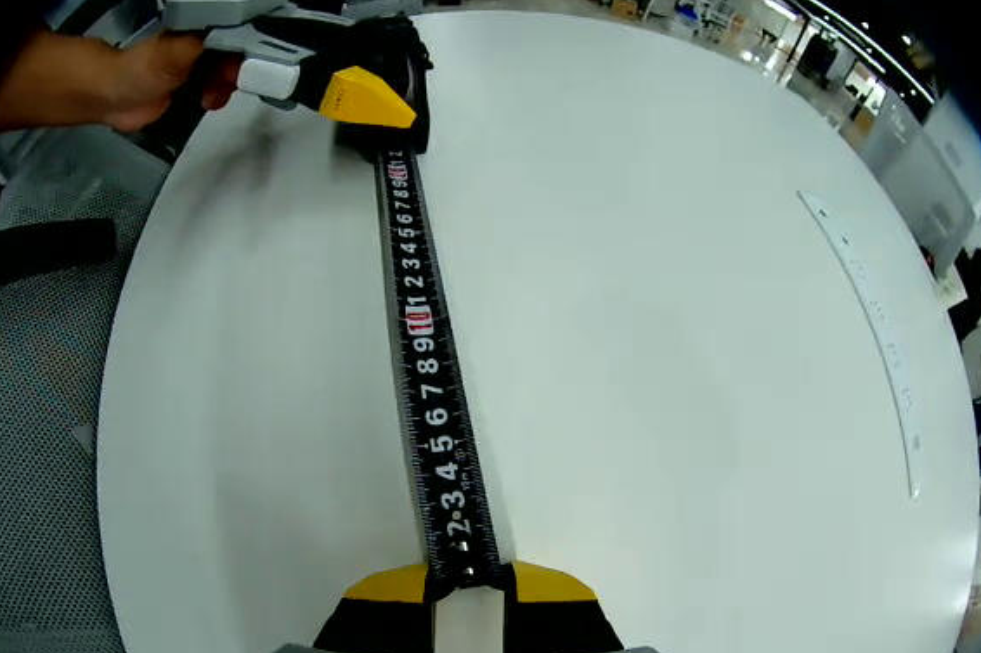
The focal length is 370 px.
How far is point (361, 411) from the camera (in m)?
0.145
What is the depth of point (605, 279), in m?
0.163
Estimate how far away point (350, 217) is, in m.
0.175
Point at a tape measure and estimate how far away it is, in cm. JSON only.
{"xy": [444, 470], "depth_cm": 11.7}
